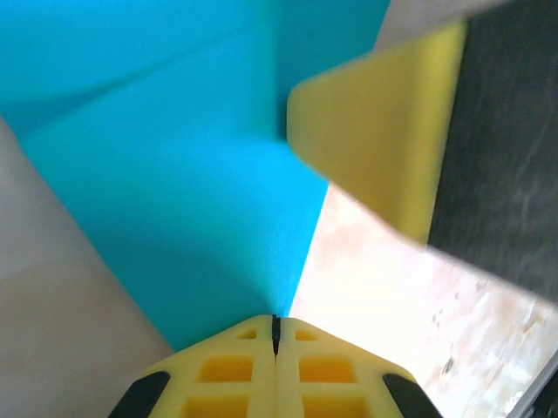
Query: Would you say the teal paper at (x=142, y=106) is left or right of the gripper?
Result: left
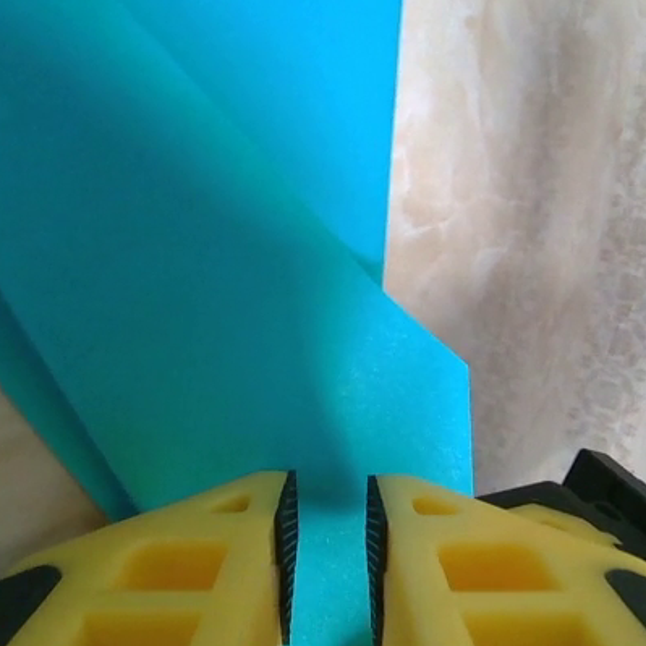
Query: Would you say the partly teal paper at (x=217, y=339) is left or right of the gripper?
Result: left
